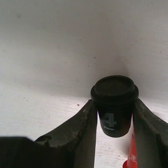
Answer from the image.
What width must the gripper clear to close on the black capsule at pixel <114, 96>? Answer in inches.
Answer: 1.1 in
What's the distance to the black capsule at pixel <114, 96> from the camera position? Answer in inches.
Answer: 4.7 in
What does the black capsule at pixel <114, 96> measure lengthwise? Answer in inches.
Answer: 1.8 in
